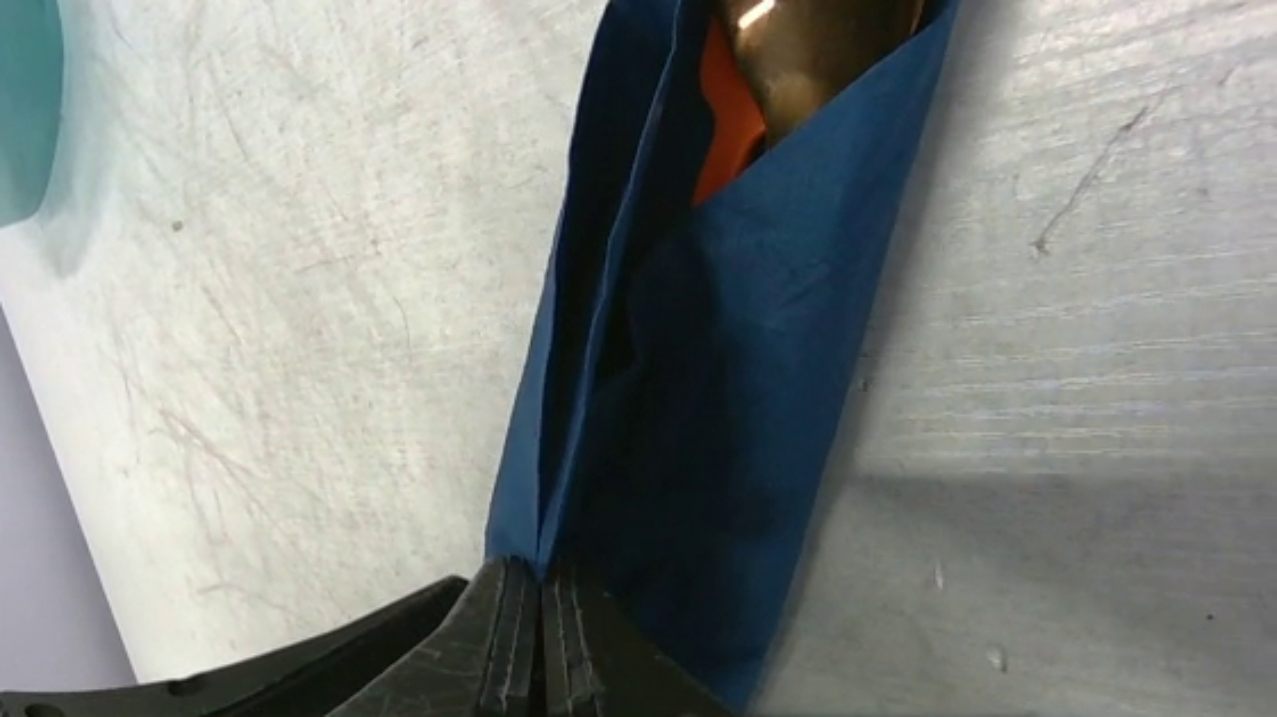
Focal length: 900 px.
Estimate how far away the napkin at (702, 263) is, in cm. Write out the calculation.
True span ≈ 5.1 cm
Opposite edges: (558, 222), (869, 312)
Span in pixels = √((869 − 558)² + (312 − 222)²) = 324 px
Distance from the camera = focal length × true span / span in pixels = 900 × 5.1 / 324 = 14.2 cm
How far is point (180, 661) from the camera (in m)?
0.587
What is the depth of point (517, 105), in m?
0.192
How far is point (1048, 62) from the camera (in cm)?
11.6
